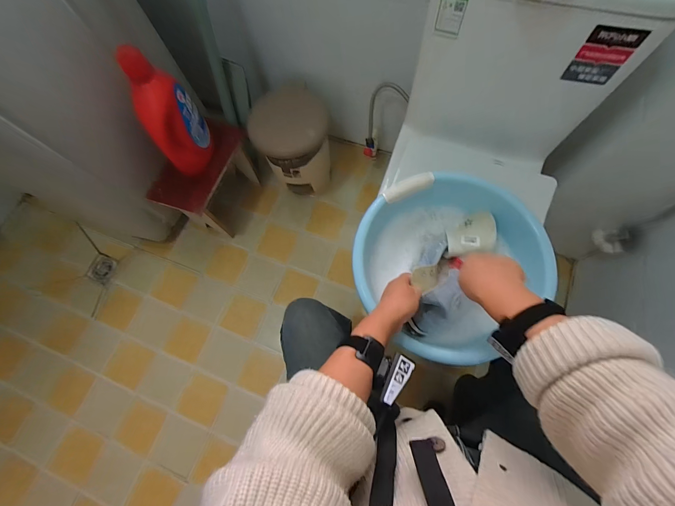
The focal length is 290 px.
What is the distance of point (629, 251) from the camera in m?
0.834

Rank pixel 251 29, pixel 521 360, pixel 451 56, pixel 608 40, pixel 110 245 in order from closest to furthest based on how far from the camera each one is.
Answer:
pixel 521 360
pixel 608 40
pixel 451 56
pixel 251 29
pixel 110 245

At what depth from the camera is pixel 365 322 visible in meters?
0.419

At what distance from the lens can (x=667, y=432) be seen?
0.710 ft

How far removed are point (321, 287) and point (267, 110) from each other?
2.175ft

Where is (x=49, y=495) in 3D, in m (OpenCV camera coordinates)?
(-1.039, 0.875, 1.049)

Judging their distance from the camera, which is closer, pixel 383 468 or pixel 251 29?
pixel 383 468

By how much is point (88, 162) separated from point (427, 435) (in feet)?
3.623

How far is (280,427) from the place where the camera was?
0.299 meters

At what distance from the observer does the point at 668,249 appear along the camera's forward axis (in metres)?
0.747

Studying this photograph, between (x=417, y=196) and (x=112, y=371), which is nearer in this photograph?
(x=417, y=196)

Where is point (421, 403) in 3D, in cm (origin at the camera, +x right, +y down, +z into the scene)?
(27.3, 49.2, 94.9)

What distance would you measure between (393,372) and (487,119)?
71.8 cm

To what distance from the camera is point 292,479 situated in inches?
9.90

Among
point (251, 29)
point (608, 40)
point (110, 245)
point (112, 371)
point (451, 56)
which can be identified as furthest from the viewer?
point (110, 245)

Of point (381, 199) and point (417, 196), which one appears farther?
point (417, 196)

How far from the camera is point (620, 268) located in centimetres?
86.4

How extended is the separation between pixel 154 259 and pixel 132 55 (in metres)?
0.833

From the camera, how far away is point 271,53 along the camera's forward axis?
1.087m

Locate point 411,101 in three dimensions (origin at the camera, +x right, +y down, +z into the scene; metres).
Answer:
(0.198, -0.402, 0.772)

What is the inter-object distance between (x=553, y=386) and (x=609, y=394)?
0.140 ft

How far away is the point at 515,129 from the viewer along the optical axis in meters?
0.753

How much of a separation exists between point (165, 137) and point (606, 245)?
1292mm
